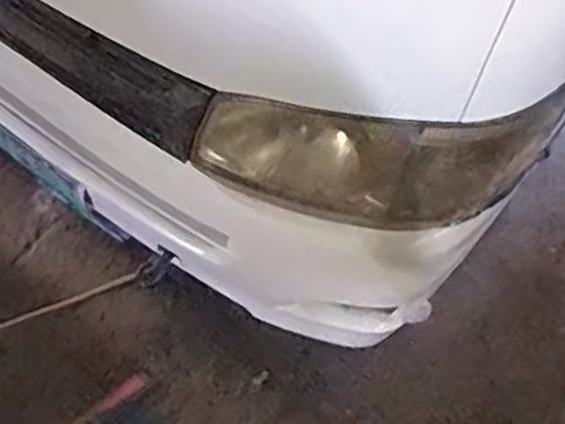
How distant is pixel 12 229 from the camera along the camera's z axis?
5.479 feet

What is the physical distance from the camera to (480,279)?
1.713 meters

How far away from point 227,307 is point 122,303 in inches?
9.27

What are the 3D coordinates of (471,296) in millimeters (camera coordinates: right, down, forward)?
(439, 197, 1700)

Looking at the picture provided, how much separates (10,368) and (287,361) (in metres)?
0.596

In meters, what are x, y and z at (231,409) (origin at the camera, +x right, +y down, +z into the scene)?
(-0.112, 0.414, 1.504)

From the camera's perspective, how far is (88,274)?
1.659m

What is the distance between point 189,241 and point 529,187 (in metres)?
0.947

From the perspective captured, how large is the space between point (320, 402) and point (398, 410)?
0.522ft

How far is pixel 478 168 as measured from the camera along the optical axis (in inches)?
32.09

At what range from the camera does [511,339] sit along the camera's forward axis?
163.5 cm

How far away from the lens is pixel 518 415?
1.569m

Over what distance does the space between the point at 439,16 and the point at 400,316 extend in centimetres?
65.6

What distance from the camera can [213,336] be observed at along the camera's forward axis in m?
1.562

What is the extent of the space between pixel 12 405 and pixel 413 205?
1039 mm

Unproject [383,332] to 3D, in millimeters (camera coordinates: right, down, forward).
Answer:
(177, 215, 1289)

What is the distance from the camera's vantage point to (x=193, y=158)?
3.054 ft

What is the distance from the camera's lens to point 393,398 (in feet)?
4.881
